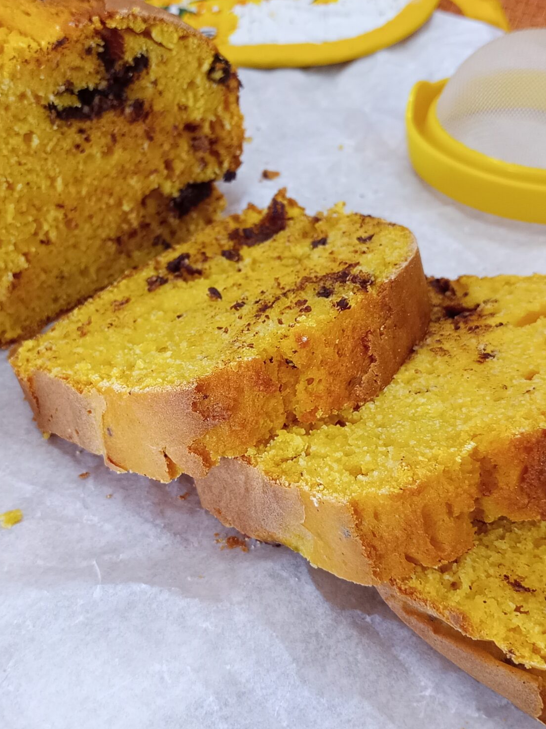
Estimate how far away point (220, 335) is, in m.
0.246
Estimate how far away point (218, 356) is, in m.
0.246
